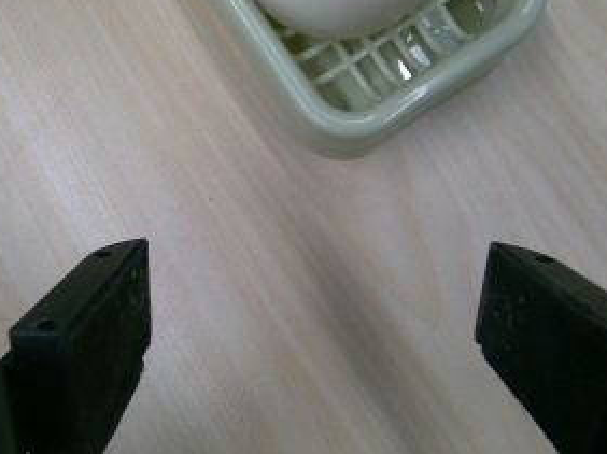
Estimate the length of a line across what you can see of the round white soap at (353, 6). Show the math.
Actual span ≈ 4.4 cm
Edges: (261, 6), (414, 6)
Span in pixels = 414 - 261 = 153 px
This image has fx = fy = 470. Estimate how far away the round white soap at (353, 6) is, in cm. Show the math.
Depth = focal length · actual span / span in pixels = 470 · 4.4 / 153 = 13.5 cm
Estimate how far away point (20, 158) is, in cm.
18.1
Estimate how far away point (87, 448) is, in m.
0.070
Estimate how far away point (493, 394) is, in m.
0.173
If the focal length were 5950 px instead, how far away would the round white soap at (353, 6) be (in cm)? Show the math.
Depth = focal length · actual span / span in pixels = 5950 · 4.4 / 153 = 171.1 cm
